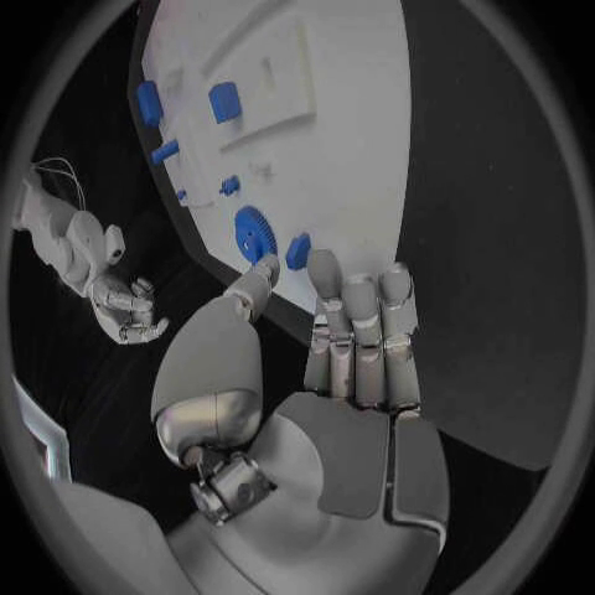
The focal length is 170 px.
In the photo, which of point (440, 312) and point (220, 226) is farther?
point (220, 226)

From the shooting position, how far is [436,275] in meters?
0.099

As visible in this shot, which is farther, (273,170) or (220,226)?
(220,226)

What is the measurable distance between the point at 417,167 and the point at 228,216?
222 millimetres

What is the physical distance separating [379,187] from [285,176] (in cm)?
7.5

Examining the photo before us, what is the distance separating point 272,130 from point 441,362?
0.226 meters

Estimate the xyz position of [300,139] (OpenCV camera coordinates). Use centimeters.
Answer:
(-0.1, -8.9, 9.9)

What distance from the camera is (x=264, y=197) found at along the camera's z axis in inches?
6.11

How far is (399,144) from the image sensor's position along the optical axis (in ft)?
0.227

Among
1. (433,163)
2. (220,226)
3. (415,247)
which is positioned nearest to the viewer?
(433,163)

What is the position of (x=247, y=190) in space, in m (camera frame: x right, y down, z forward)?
(-0.058, -0.091, 0.160)

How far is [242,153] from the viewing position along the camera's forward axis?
0.131 m

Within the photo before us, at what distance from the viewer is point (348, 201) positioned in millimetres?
111

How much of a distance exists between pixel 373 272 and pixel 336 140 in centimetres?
8.8

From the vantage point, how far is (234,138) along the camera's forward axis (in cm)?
11.4

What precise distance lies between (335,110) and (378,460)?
14.5 centimetres

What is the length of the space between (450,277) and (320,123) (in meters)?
0.120

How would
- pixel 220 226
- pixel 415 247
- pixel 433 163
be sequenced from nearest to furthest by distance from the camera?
pixel 433 163 → pixel 415 247 → pixel 220 226

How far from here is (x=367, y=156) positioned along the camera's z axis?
0.274 ft

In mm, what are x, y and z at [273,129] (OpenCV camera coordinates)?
(-21, -101, 102)

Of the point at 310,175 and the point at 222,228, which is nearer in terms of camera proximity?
the point at 310,175

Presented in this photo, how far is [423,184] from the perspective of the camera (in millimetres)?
75

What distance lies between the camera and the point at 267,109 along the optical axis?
8.5 cm
